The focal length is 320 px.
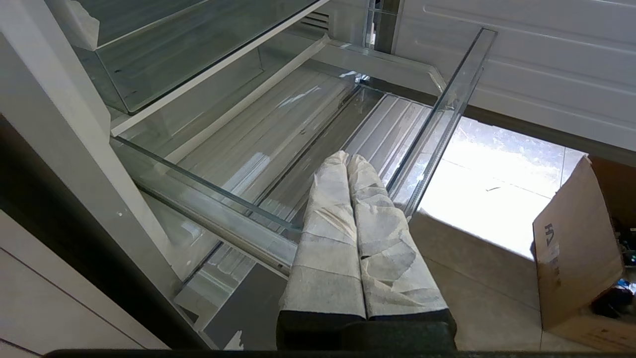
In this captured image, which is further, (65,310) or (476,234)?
(476,234)

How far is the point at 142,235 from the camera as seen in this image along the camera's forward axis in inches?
13.06

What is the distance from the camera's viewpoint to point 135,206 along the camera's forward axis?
1.020ft

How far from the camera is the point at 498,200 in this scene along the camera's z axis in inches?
58.34

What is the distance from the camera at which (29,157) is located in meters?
0.219

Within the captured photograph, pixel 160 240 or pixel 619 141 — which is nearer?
pixel 160 240

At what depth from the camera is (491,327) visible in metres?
1.103

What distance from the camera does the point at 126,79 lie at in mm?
280

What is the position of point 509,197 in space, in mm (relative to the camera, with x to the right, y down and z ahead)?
(883, 80, 1493)

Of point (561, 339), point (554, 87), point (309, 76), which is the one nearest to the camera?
point (554, 87)

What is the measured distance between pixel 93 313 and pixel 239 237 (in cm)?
16.9

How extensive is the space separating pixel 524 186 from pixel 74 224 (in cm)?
173.8

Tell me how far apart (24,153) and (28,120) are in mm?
26

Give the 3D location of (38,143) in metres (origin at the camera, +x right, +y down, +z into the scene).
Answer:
(-0.181, -0.024, 0.216)

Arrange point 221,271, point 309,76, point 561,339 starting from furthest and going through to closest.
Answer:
point 561,339
point 309,76
point 221,271

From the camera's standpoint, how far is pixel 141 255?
0.341 m

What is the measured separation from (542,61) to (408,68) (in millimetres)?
206

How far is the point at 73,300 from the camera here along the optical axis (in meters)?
0.312

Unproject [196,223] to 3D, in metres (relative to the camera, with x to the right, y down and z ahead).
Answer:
(-0.140, 0.050, 0.388)

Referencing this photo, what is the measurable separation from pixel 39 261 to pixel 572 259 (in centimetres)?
133.5

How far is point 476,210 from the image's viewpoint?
144.8cm

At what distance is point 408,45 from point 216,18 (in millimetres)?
363

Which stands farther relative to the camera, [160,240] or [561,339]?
[561,339]
